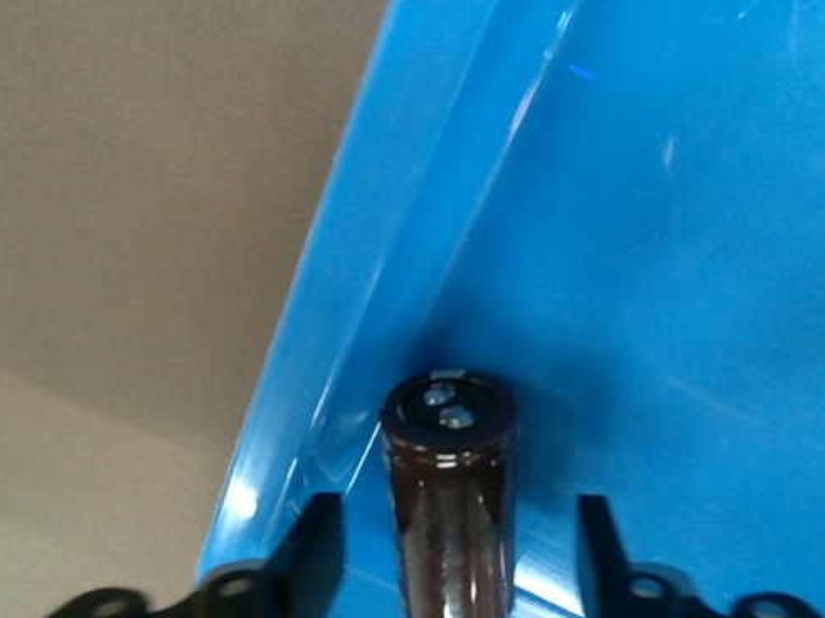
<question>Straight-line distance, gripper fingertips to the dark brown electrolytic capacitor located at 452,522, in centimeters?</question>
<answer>4.0 cm</answer>
